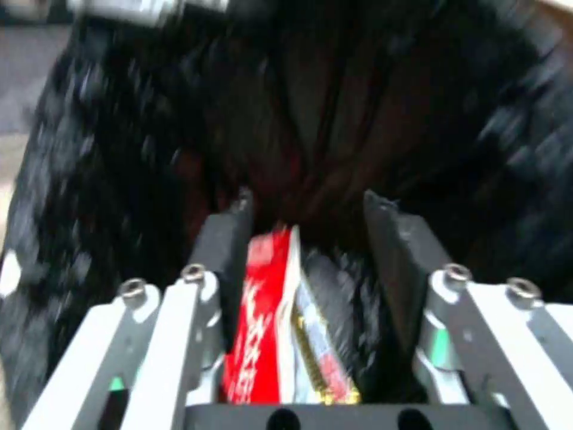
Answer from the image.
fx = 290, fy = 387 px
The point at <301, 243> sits 35.0 cm from the camera.
